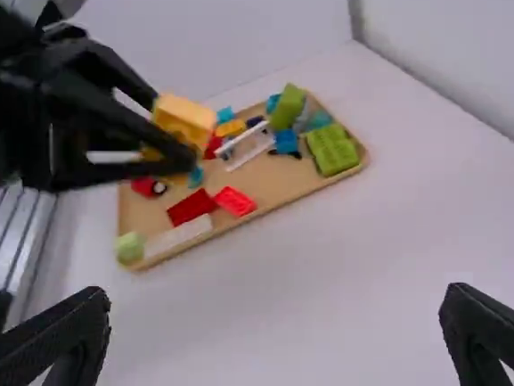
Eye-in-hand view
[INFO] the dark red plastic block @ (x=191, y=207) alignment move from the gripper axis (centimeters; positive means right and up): (-12, -18)
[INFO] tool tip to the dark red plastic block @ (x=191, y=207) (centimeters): 41
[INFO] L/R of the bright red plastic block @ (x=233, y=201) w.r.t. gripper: left
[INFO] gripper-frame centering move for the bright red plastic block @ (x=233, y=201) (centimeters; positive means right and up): (-6, -17)
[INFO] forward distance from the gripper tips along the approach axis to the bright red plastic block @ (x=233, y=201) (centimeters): 36
